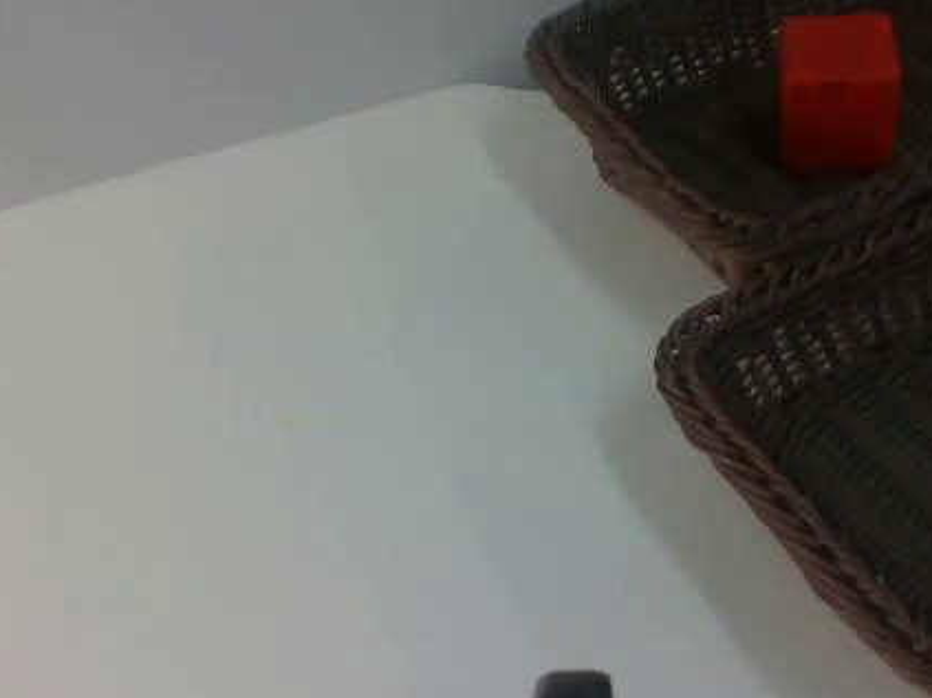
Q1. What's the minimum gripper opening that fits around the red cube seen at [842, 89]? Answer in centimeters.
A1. I'd say 5.1 cm.

